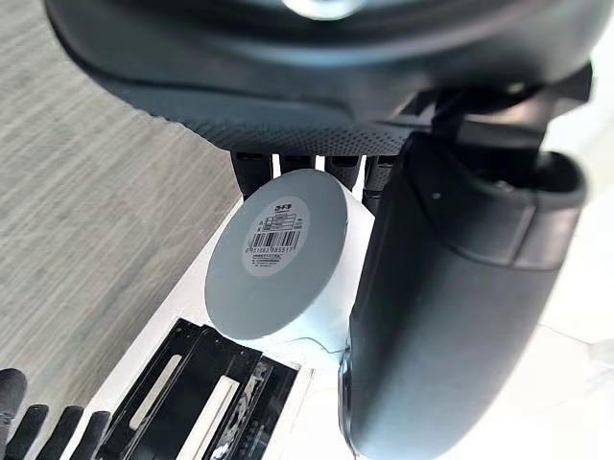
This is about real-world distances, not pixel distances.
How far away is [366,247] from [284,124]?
0.043m

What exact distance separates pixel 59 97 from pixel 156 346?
0.990 metres

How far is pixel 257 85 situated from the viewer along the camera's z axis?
0.156 ft

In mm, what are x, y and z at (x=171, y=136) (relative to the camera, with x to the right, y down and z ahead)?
(-546, -393, 1046)

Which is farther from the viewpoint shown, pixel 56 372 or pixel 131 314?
pixel 131 314

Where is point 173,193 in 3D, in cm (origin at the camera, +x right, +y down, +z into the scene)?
(-59.4, -20.5, 115.1)

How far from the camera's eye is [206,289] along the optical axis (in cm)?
11.2

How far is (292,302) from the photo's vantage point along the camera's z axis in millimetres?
82

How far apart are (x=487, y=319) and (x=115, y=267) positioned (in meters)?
1.244

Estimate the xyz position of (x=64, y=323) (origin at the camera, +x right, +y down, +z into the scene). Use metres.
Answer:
(-0.822, 0.256, 0.911)

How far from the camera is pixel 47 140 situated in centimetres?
69.2

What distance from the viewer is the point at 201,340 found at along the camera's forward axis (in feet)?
3.196

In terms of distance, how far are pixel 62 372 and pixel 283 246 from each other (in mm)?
1310

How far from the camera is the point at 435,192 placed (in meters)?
0.044

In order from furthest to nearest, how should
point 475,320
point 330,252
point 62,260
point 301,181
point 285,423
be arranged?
point 285,423 → point 62,260 → point 301,181 → point 330,252 → point 475,320

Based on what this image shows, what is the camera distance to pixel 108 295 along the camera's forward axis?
104.2 centimetres

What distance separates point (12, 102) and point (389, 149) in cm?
89.9

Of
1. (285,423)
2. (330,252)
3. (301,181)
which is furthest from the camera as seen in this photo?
(285,423)

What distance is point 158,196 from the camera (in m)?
1.090

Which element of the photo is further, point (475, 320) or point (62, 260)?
point (62, 260)

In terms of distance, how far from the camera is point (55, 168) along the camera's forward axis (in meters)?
0.732

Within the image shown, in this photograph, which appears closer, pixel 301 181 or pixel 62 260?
pixel 301 181
